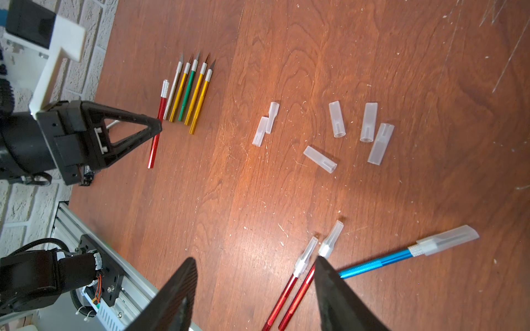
To be level with the blue knife at (379, 265), the gripper must still advance 61 mm.
For the fingers to line up with the blue knife at (379, 265), the hand should shift 122 mm to the right.
